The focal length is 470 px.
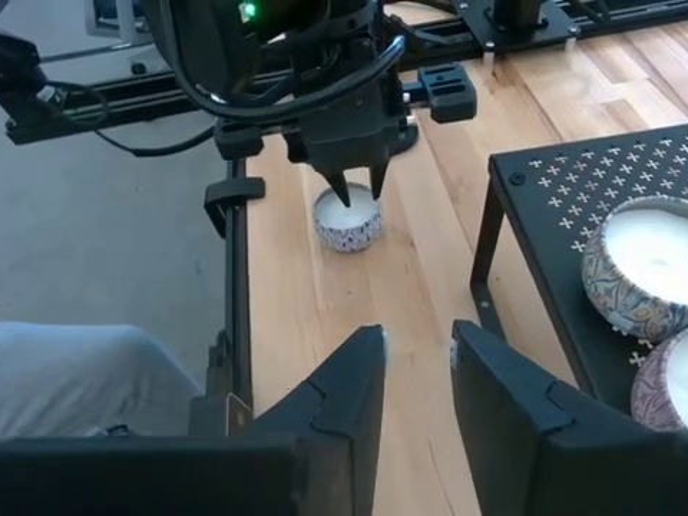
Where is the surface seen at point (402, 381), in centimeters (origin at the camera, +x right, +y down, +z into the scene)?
(4.3, 9.2, 34.1)

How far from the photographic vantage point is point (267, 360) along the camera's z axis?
1.204 feet

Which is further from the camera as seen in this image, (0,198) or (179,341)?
(0,198)

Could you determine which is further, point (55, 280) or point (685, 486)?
point (55, 280)

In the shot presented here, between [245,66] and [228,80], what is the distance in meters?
0.011

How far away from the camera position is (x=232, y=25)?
0.709 ft

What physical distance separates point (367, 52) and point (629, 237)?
0.183 metres

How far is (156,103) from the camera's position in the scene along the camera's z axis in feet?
1.972

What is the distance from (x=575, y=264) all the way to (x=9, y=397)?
743 millimetres

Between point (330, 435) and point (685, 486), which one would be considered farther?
point (330, 435)

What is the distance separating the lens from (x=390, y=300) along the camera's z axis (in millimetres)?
384

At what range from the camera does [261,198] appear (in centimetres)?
48.1

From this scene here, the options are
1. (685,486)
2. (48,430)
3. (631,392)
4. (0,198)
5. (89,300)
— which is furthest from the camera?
(0,198)

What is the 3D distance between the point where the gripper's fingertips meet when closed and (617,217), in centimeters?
13.8

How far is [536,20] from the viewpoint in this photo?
0.566 m

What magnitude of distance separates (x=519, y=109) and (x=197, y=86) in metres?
0.389

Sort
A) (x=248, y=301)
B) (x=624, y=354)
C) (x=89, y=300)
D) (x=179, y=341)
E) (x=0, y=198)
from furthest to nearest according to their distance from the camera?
(x=0, y=198) → (x=89, y=300) → (x=179, y=341) → (x=248, y=301) → (x=624, y=354)

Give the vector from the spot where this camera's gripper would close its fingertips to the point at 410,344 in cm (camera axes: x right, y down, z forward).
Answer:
(3.4, 4.8, 24.9)

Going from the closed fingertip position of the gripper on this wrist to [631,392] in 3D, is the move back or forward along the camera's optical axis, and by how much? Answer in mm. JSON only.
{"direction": "forward", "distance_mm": 61}

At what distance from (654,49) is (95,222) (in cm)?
156.8

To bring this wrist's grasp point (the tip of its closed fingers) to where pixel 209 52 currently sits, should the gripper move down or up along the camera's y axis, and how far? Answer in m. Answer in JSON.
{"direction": "up", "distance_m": 0.118}

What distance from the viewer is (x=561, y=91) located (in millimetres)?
523

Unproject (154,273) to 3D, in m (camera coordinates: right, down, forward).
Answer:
(-0.549, 0.044, 1.395)

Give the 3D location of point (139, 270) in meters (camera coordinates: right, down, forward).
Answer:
(-0.595, 0.036, 1.407)

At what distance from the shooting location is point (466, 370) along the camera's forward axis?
9.4cm

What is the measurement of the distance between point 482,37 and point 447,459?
1.635ft

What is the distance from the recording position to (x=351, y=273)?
40.7cm
